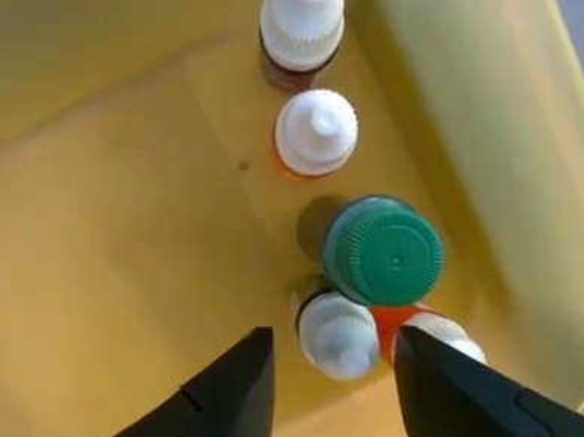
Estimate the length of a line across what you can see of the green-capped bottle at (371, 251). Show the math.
Actual size ≈ 2.1 cm
Opposite edges: (321, 251), (444, 251)
Apparent size = 444 − 321 = 123 px
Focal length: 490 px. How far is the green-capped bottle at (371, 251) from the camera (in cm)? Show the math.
Depth = focal length × actual size ÷ apparent size = 490 × 2.1 ÷ 123 = 8.4 cm
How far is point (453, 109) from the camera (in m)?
0.113
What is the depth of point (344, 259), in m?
0.082
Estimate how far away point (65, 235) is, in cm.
13.5
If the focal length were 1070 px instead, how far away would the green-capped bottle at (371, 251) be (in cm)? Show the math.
Depth = focal length × actual size ÷ apparent size = 1070 × 2.1 ÷ 123 = 18.3 cm
